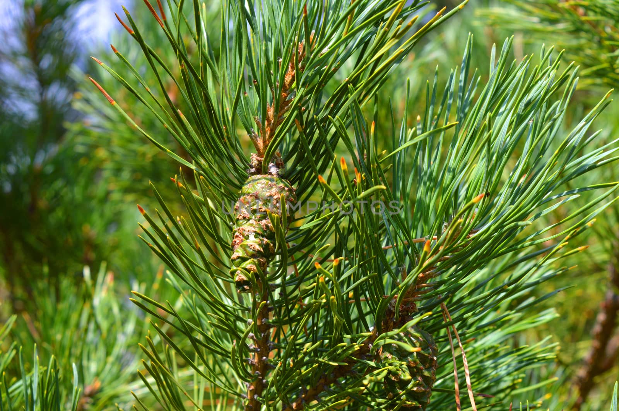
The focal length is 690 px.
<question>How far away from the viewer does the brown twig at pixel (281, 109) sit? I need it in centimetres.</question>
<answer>28.1 centimetres</answer>
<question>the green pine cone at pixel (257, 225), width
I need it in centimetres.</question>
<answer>2.0 centimetres</answer>
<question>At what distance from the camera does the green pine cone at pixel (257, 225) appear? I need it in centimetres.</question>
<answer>26.2 centimetres</answer>
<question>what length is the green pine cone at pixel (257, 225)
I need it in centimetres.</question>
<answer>4.6 centimetres</answer>
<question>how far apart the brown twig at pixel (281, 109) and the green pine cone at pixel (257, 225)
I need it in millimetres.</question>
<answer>51 millimetres</answer>
